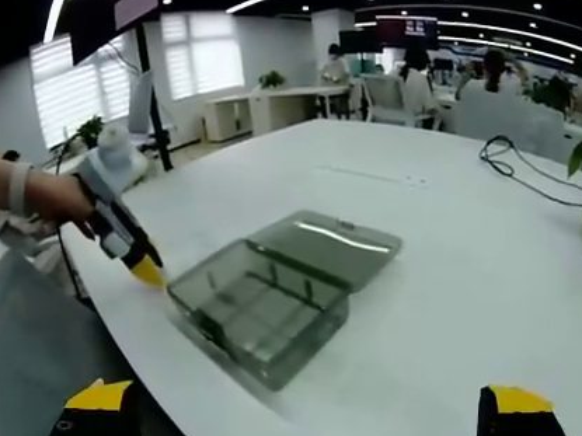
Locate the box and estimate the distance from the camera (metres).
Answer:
(260, 309), 0.311 metres

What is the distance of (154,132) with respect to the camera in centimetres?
101.7

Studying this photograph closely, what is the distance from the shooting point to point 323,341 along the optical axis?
254mm

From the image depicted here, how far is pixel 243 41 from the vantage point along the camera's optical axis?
4961 mm

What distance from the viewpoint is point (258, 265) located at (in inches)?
14.02

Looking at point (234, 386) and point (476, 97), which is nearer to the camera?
point (234, 386)

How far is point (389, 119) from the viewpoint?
2.147 metres

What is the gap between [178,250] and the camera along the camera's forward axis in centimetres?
44.8

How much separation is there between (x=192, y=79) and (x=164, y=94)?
57.9 cm

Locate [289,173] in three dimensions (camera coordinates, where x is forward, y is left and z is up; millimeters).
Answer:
(702, 4, 107)

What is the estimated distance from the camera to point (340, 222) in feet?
1.308

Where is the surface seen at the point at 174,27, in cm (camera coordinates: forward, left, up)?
(404.9, 201.3, 333.7)

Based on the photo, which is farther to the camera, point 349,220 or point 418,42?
point 418,42

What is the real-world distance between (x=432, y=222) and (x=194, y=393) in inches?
16.04

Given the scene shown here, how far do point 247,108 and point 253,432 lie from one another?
511.0 centimetres

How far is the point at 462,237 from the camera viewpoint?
387 mm

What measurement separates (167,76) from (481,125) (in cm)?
479.6

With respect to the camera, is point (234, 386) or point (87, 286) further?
point (87, 286)
